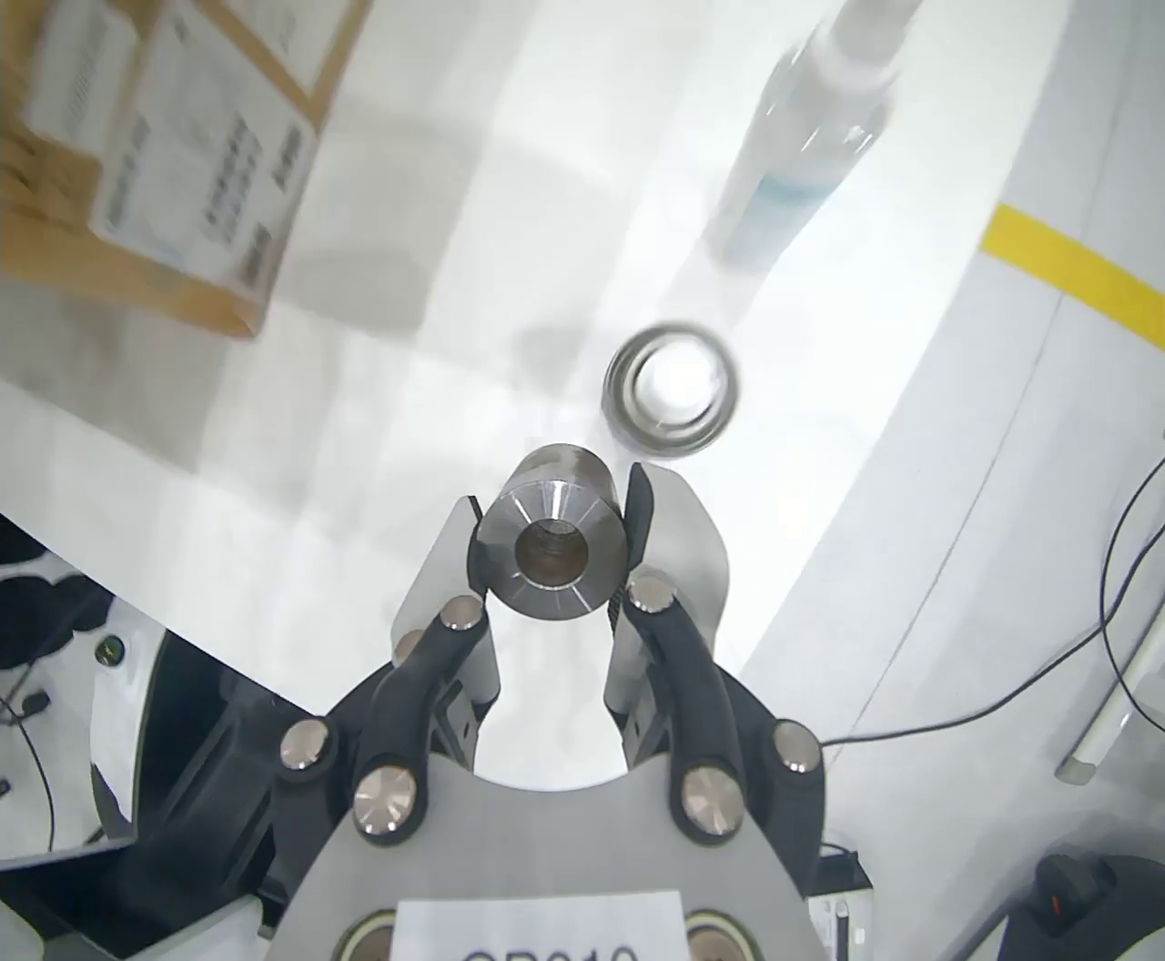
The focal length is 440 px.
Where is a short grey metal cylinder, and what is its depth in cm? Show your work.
Pixel: (552, 547)
Endpoints: (483, 549), (620, 517)
Apparent span = sqrt((620 - 483)^2 + (549 - 517)^2) = 141 px
Actual span: about 3.2 cm
Distance from the camera = focal length * actual span / apparent span = 440 * 3.2 / 141 = 10.0 cm
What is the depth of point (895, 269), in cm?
20.7
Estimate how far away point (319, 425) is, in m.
0.254
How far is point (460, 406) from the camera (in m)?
0.242
